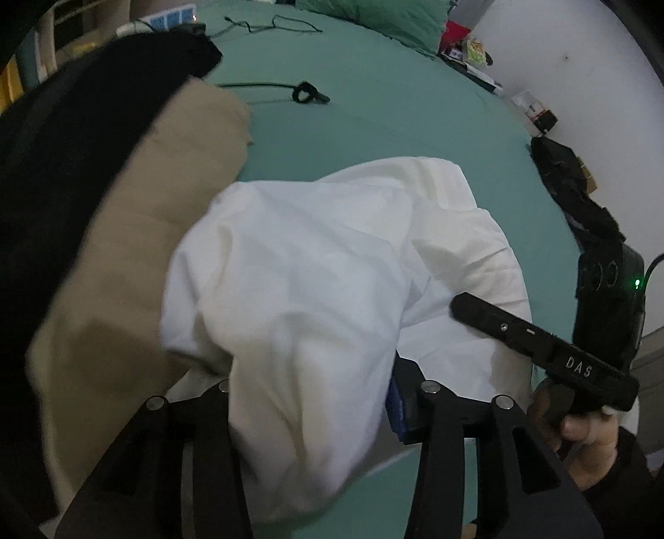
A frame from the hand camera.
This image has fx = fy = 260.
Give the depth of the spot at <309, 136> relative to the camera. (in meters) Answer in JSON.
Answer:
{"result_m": 0.218}
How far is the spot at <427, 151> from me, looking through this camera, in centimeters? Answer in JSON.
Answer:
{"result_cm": 28.0}
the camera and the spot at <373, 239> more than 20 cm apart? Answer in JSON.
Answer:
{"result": false}
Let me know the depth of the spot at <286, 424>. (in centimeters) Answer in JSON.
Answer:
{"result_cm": 7.1}
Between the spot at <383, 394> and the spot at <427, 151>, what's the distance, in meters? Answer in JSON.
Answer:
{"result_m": 0.297}
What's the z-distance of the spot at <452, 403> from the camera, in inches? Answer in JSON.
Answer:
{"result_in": 2.6}
